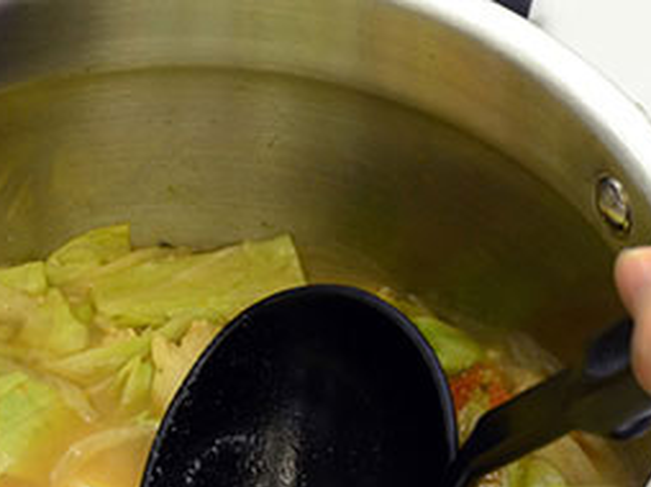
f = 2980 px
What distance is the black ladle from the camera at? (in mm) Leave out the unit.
713

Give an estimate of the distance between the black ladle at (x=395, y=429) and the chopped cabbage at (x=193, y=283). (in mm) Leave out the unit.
84

